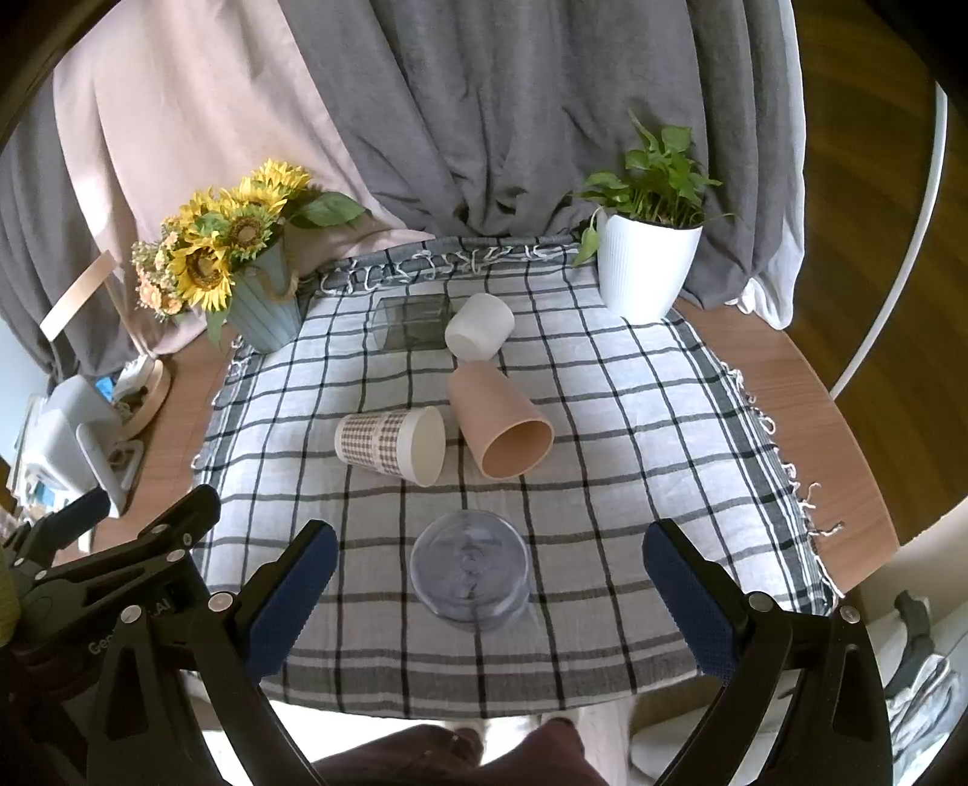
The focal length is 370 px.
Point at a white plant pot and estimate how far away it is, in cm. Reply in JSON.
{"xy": [643, 260], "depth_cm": 39.7}
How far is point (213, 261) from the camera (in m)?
0.308
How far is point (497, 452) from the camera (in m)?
0.354
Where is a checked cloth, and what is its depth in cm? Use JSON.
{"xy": [657, 432], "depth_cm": 36.8}
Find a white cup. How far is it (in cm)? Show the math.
Position in the image: (478, 328)
Edges: (456, 357), (502, 302)
Size in pixels = sqrt((502 - 456)^2 + (357 - 302)^2) = 72 px
Real size: about 8.5 cm
Distance from the camera = focal length * real size / size in pixels = 370 * 8.5 / 72 = 43.7 cm
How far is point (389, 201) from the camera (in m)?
0.553
